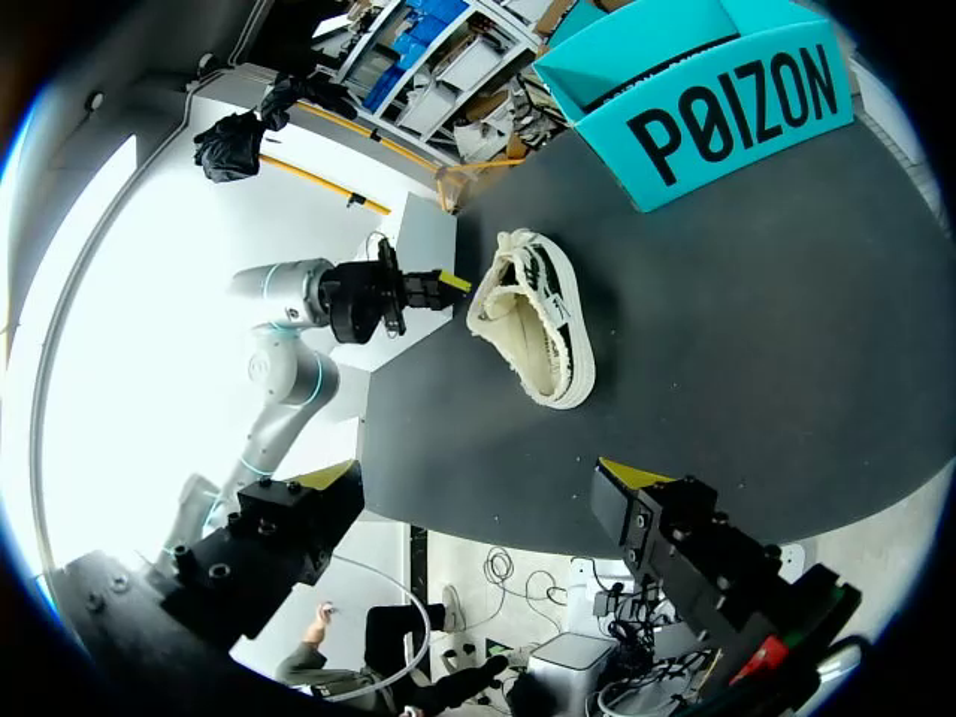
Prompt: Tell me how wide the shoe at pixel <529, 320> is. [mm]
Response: around 128 millimeters

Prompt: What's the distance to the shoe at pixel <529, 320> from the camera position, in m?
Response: around 0.38 meters

